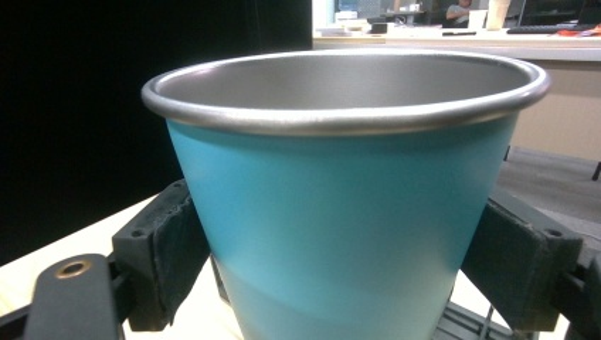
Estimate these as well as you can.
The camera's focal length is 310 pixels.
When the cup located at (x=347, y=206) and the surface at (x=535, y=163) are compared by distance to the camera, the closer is the cup located at (x=347, y=206).
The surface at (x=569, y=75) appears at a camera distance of 101.2 cm.
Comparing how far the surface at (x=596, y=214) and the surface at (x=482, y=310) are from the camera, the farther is the surface at (x=596, y=214).
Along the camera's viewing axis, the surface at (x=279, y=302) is 6.4 cm out.
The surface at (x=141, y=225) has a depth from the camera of 6.8 cm.
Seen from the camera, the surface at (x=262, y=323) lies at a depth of 7.2 cm.
